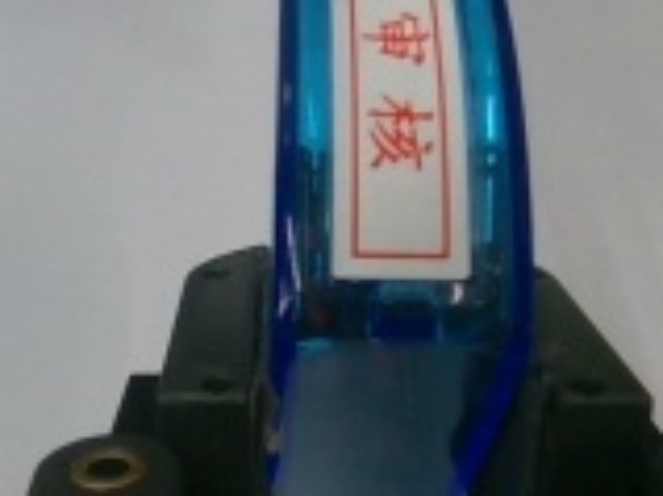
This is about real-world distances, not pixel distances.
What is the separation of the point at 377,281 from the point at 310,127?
15 mm

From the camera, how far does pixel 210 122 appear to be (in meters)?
0.285

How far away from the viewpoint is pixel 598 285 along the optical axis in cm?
26.8

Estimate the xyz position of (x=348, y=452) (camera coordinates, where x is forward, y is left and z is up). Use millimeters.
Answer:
(87, -1, -20)

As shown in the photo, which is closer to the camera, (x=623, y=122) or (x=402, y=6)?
(x=402, y=6)

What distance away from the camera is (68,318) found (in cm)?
24.2

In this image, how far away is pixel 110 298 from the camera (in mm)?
247

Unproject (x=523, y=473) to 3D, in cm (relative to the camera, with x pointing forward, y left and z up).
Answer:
(8.0, -1.7, -2.0)

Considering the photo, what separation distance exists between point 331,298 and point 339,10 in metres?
0.027

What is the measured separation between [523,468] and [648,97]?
0.851ft

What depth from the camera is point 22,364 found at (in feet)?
0.764

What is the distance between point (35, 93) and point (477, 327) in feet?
0.786

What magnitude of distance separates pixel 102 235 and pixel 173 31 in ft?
0.279

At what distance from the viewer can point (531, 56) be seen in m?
0.319

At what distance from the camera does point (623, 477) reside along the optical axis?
7.8 centimetres

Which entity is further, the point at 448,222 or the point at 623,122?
the point at 623,122

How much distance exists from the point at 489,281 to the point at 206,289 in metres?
0.032

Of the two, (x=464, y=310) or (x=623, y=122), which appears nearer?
(x=464, y=310)

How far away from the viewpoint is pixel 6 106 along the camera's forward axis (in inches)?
11.04

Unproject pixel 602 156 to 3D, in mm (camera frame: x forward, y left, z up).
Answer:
(297, -86, 29)

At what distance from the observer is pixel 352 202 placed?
0.252 ft
